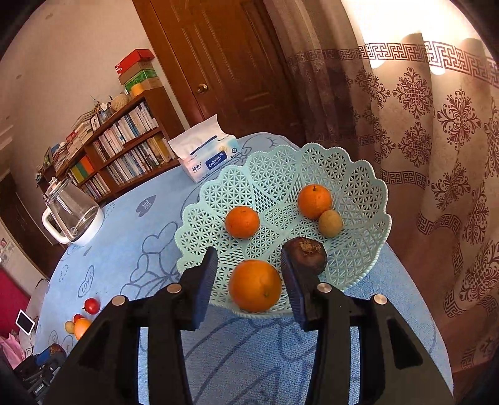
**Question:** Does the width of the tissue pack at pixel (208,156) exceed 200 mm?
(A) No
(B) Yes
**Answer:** A

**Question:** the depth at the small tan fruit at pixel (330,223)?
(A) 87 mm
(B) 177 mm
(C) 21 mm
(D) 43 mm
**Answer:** B

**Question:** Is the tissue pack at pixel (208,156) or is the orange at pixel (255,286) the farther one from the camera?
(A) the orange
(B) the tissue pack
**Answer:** B

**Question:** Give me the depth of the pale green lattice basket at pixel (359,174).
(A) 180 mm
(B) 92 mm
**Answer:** A

